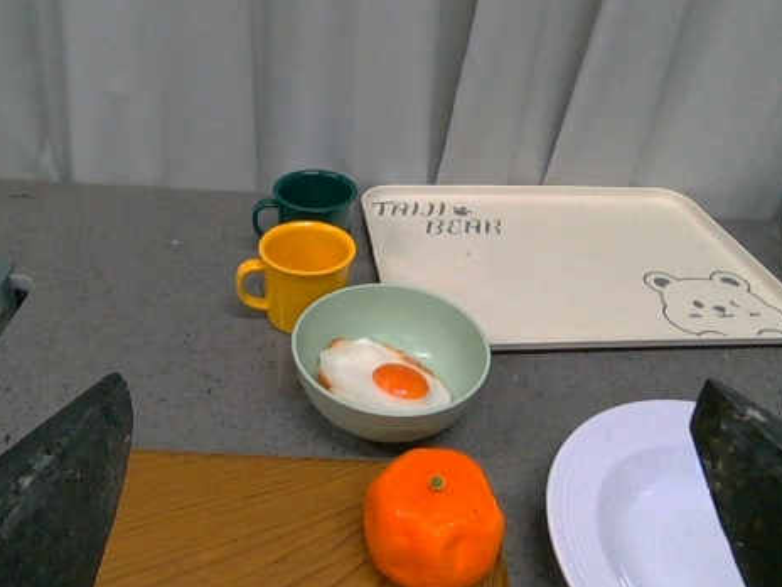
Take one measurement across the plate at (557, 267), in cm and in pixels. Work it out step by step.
True size ~ 38.0 cm
Edge pixels: (378, 268), (764, 268)
Size in pixels = 764 - 378 = 386 px
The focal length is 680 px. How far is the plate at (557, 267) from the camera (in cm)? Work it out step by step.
Distance = focal length * true size / size in pixels = 680 * 38.0 / 386 = 66.9 cm
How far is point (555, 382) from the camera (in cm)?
51.7
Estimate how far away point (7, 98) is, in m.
0.693
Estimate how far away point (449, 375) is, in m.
0.482
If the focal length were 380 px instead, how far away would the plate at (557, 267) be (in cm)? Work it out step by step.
Distance = focal length * true size / size in pixels = 380 * 38.0 / 386 = 37.4 cm
